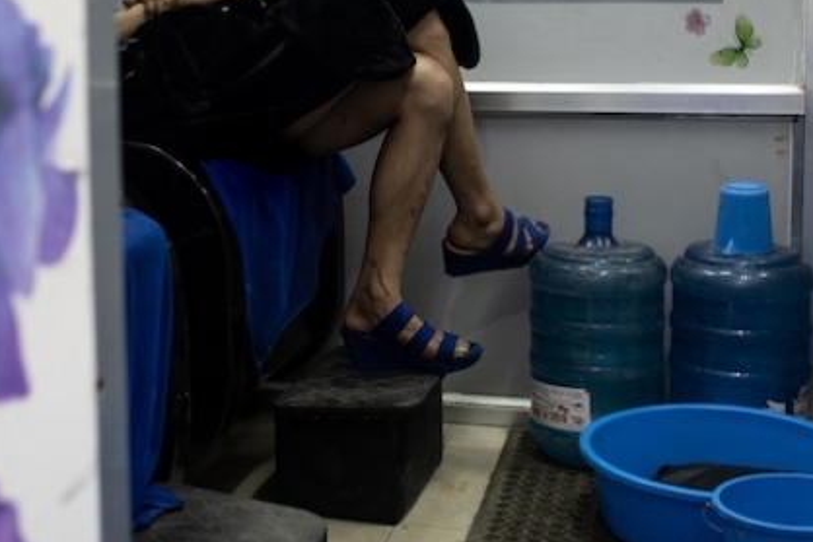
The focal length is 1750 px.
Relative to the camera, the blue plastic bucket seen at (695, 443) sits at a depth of 2.94 m.
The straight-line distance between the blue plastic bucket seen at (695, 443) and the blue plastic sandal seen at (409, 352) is 0.53 m.
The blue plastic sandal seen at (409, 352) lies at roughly 3.13 m from the camera.
